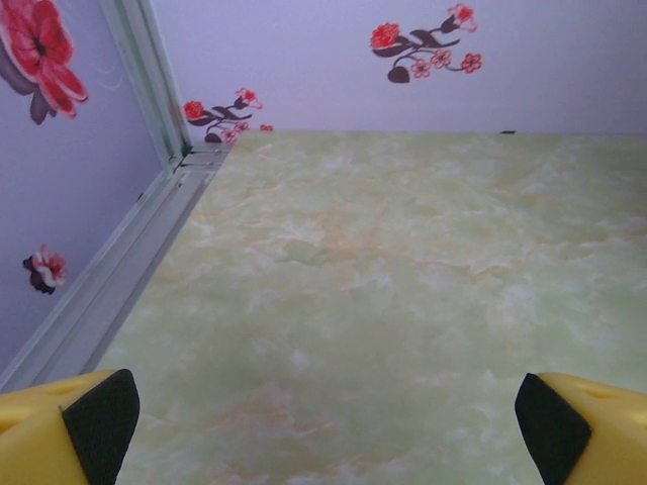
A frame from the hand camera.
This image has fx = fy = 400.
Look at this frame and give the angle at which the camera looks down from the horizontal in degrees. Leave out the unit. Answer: 42
